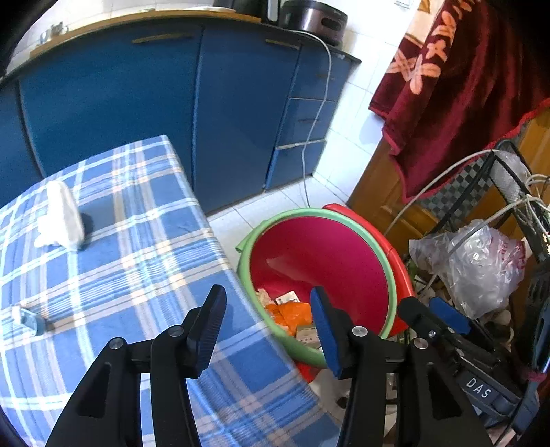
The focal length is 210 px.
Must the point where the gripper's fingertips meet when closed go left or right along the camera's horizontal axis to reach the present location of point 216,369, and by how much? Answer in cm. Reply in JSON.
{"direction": "left", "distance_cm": 3.9}

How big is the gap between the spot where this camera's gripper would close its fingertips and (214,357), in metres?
0.07

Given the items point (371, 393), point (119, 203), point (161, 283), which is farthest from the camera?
point (119, 203)

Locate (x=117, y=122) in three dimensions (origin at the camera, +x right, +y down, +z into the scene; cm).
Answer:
(-36.8, -27.1, 35.9)

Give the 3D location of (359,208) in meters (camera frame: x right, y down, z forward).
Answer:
(0.449, -0.135, 1.008)

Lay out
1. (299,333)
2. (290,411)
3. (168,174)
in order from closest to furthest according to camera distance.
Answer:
1. (290,411)
2. (168,174)
3. (299,333)

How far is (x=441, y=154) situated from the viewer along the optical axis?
541 mm

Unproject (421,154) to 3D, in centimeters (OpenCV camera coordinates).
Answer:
(57.1, -30.5, 61.1)

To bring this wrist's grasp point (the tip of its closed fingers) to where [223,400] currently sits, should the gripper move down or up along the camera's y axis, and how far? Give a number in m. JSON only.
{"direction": "down", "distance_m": 0.082}

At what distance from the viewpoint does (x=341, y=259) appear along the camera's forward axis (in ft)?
1.27

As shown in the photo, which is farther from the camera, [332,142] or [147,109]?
[332,142]

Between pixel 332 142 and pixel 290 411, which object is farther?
pixel 332 142

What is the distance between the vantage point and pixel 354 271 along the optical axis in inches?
14.73

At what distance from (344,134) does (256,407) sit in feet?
3.80

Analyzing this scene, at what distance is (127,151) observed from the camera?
25.5cm

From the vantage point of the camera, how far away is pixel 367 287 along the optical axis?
1.130 ft

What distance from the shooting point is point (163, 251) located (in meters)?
0.18

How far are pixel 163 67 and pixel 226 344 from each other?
0.56 m

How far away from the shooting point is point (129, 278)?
15.3 cm

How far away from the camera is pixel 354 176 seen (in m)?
1.07

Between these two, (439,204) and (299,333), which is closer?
(299,333)

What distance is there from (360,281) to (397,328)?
0.11m

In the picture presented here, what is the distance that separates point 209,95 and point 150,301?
0.57 meters

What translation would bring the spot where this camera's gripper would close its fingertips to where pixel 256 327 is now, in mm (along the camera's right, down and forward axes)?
(-11, 38, 25)

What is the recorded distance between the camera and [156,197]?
0.21 metres

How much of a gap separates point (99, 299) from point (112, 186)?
0.15 metres
